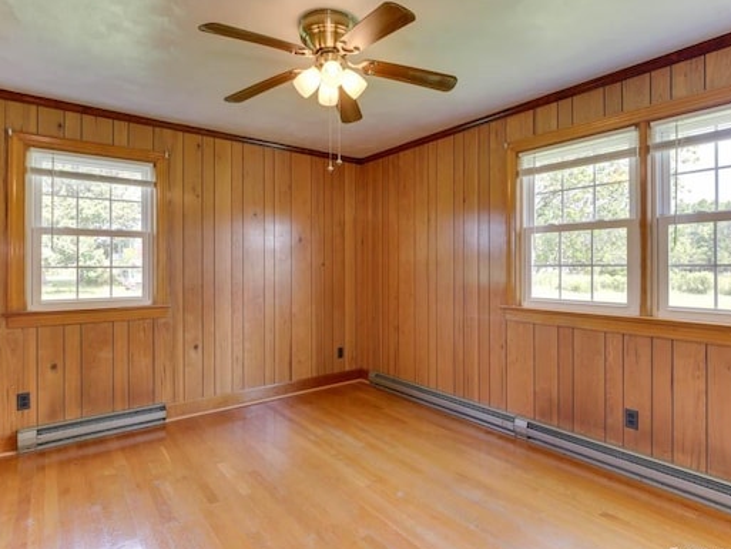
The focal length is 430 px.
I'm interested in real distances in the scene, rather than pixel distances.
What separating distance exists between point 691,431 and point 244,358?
136 inches

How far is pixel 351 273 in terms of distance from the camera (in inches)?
193

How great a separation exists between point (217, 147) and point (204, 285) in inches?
50.1

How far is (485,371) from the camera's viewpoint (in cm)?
359

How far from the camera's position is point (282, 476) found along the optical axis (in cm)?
268

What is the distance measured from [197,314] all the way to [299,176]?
68.0 inches

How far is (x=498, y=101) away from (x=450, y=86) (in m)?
1.30

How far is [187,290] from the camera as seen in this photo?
377 cm

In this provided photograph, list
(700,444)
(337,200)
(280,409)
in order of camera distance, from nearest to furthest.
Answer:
(700,444) < (280,409) < (337,200)

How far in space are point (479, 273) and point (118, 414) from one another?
3.12 meters

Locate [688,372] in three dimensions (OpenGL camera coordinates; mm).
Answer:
(1853, -561, -2458)

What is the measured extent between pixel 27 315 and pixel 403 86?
311cm

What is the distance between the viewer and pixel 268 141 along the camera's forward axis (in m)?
4.18

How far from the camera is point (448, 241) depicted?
3.89 meters

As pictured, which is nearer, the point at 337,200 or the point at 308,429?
the point at 308,429

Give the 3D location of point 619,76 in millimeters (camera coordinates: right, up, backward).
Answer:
(1601, 1252, -2676)

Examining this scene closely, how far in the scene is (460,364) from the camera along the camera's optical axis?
12.5 ft

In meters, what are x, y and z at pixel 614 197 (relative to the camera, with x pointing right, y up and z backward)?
(1.64, 0.51, -2.80)

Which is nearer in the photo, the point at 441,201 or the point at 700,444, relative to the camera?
the point at 700,444

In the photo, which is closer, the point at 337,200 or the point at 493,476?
the point at 493,476

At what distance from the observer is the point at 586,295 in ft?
9.79

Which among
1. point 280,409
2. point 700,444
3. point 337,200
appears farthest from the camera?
point 337,200

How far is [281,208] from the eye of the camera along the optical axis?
4.33m
